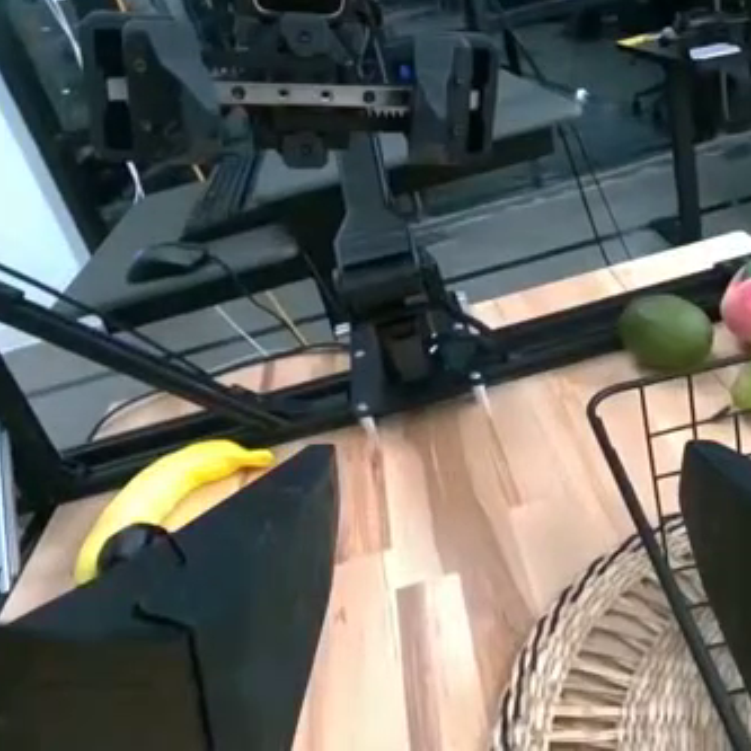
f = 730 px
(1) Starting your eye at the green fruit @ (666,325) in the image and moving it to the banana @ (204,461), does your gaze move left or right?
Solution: left
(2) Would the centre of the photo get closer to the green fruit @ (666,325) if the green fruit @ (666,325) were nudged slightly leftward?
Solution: yes
